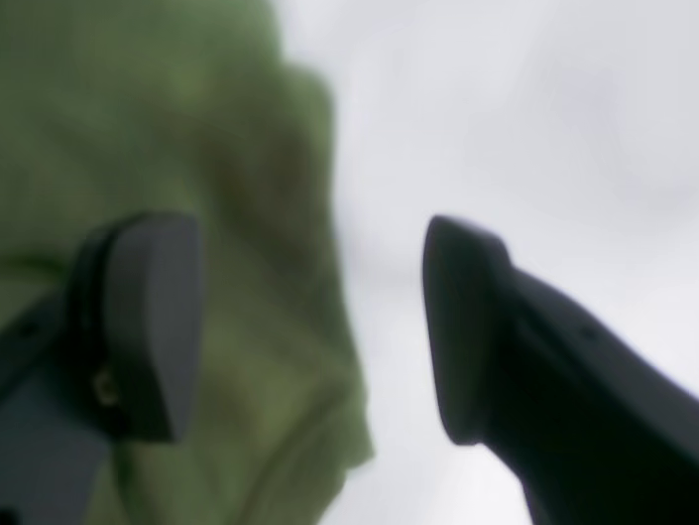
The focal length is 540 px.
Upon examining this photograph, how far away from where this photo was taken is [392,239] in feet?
0.720

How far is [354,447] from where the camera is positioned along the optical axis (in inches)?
8.55

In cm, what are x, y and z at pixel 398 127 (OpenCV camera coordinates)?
(1.8, -5.3, 21.8)

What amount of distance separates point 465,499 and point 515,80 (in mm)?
170

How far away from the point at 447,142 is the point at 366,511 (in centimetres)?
15.5

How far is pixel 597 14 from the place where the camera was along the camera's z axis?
219mm

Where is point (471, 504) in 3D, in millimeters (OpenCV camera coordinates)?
(50, 101, 228)

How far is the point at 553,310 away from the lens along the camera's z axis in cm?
8.1

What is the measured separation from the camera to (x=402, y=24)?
0.707 feet

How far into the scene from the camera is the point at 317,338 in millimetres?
207

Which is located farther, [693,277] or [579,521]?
[693,277]

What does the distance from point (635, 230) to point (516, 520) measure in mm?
128

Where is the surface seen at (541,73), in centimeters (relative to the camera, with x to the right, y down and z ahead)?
(7.4, -7.3, 21.9)

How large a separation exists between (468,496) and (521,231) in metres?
0.111

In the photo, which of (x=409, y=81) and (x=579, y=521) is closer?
(x=579, y=521)

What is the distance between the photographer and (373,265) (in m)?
0.219

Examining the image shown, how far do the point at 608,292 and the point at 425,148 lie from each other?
93 mm

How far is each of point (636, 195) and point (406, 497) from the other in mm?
153

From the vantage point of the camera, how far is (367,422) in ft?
0.719

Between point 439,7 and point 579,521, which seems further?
point 439,7

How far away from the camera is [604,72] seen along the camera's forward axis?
8.68 inches
